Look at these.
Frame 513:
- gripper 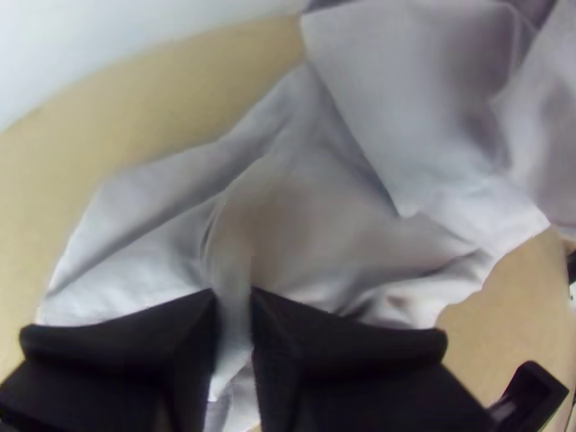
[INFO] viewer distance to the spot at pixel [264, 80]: 26 cm.
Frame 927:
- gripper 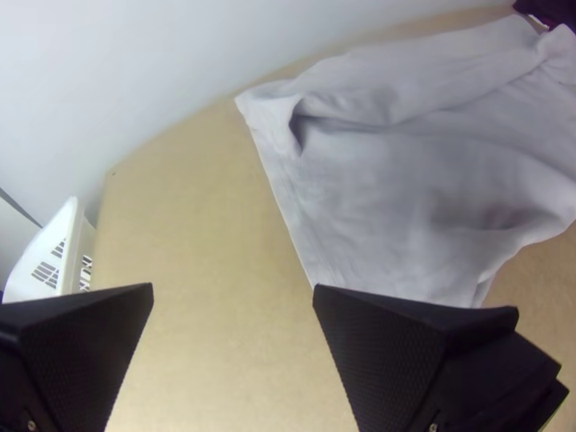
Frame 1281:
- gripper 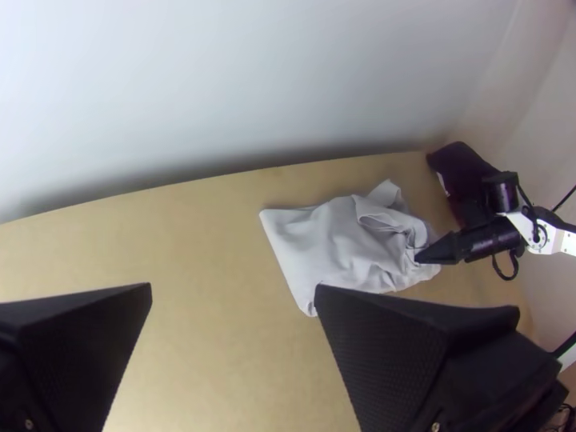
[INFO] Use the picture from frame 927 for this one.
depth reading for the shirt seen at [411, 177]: 22 cm.
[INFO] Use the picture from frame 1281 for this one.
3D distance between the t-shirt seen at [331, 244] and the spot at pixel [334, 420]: 26 cm.
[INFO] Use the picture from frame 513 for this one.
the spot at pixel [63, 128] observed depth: 17 cm.
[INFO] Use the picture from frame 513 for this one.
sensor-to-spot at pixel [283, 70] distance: 28 cm.
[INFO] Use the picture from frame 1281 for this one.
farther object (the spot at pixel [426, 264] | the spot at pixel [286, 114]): The spot at pixel [286, 114].
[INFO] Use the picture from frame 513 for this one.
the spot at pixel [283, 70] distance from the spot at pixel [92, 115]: 20 cm.
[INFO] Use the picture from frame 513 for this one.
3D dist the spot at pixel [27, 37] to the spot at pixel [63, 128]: 20 cm.
